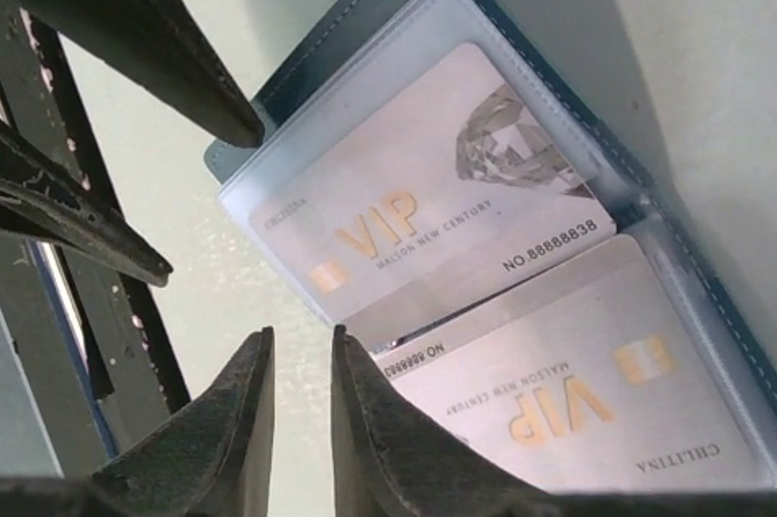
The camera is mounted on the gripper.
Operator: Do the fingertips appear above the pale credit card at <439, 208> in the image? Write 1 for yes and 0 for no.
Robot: 0.
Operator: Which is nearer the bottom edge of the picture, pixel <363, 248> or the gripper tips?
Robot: The gripper tips are nearer the bottom of the picture than pixel <363, 248>.
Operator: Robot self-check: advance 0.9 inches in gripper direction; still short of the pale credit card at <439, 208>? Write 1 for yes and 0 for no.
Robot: 1
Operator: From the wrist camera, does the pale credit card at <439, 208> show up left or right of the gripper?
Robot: From what I can see, right.
